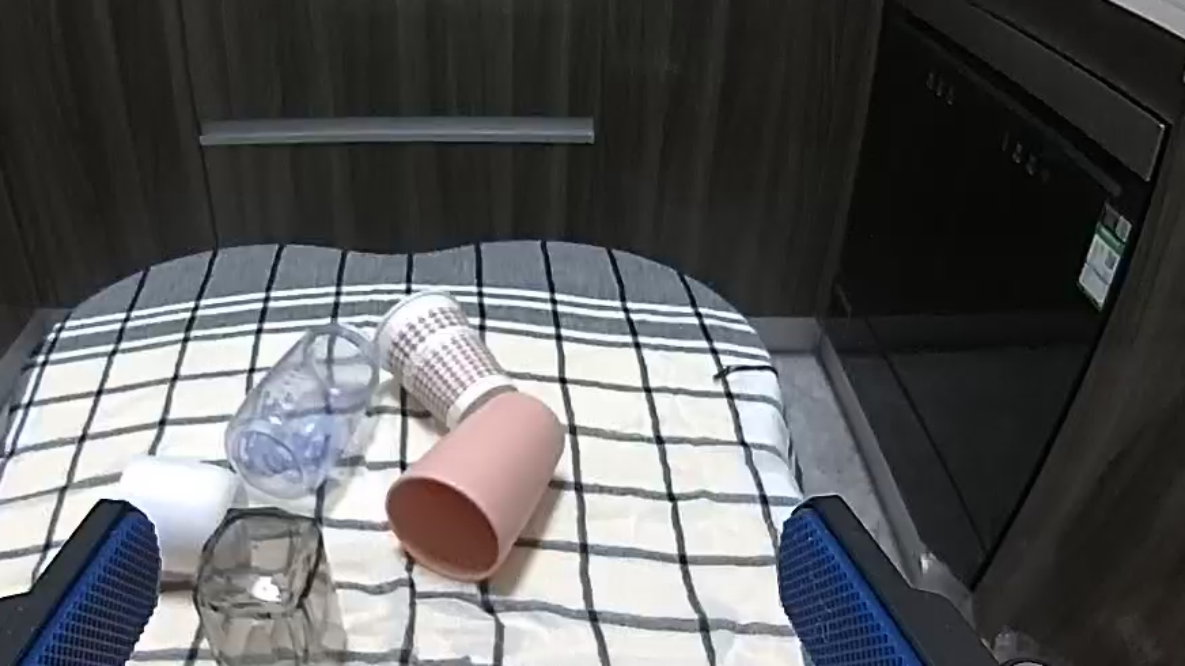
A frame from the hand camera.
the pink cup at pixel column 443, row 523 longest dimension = 5 in
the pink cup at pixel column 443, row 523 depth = 18 in
